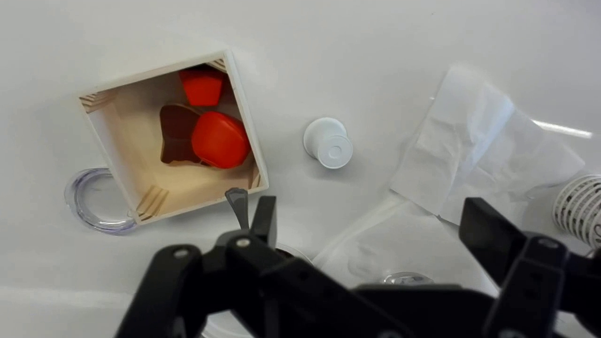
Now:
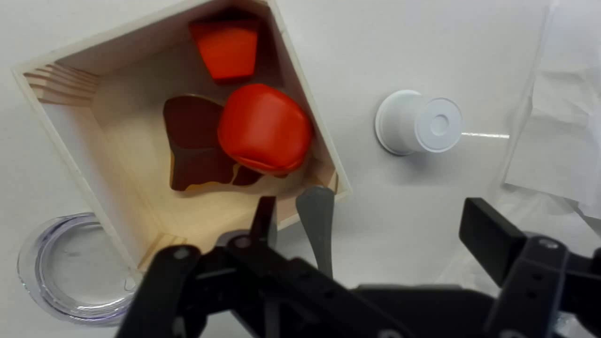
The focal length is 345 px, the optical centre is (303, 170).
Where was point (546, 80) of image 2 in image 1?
[432, 125]
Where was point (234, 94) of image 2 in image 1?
[203, 116]
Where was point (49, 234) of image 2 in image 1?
[82, 177]
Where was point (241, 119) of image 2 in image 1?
[204, 135]
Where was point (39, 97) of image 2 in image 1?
[87, 111]
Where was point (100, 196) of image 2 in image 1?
[117, 167]
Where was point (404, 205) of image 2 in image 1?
[317, 192]
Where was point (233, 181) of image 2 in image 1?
[200, 162]
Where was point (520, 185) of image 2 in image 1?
[398, 191]
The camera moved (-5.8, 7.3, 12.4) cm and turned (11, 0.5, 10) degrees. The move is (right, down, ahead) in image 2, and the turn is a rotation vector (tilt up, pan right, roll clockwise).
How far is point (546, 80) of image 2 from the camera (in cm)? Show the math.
In image 1: (432, 125)
Lens distortion: small
Corrected for the turn = (432, 125) rotated by (-11, -0.5, -10) degrees = (423, 170)
Disparity in x = 423 - 546 = -123 px
Pixels from centre = 423 - 303 = 120 px
Depth = (focal length * move right - pixels from centre * move ahead) / disparity = (345 * (-5.8) - 120 * 12.4) / (-123) = (-2001 - 1488) / (-123) = -3489 / (-123) = 28.4 cm
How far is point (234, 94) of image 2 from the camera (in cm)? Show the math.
In image 1: (203, 116)
Lens distortion: small
Corrected for the turn = (203, 116) rotated by (-11, -0.5, -10) degrees = (198, 201)
Disparity in y = 201 - 94 = 107 px
Pixels from centre = 201 - 170 = 31 px
Depth = (focal length * move down - pixels from centre * move ahead) / disparity = (345 * 7.3 - 31 * 12.4) / 107 = (2518.5 - 384.4) / 107 = 2134.1 / 107 = 19.9 cm
